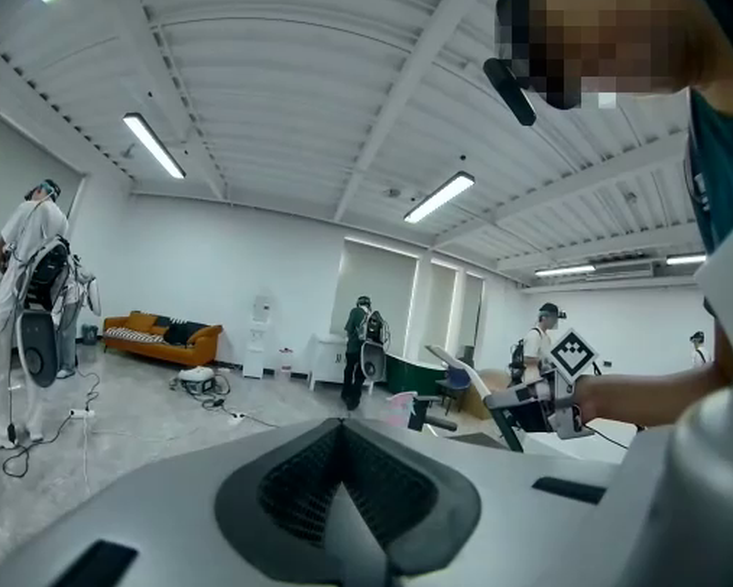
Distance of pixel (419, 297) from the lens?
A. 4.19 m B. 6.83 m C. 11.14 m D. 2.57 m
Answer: A
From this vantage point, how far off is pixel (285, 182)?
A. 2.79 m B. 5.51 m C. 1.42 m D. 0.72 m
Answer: A
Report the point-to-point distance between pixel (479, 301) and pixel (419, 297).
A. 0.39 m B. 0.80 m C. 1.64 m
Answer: C
